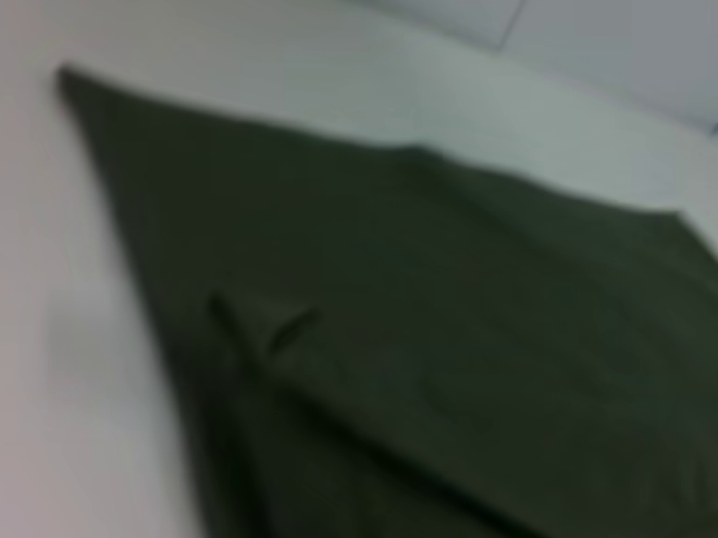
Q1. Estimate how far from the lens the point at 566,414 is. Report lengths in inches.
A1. That's 15.1 in.

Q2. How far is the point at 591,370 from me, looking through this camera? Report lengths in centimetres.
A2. It's about 43.1 cm away.

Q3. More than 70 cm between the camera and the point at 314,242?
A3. No

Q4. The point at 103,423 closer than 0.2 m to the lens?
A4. No

